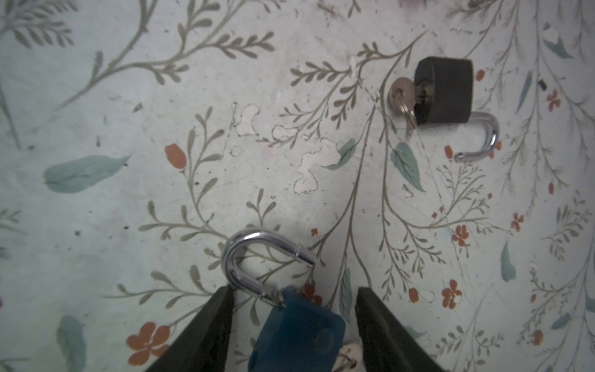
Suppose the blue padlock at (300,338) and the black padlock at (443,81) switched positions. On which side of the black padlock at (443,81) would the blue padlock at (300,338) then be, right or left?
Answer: right
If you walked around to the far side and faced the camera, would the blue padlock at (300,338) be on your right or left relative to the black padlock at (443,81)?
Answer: right
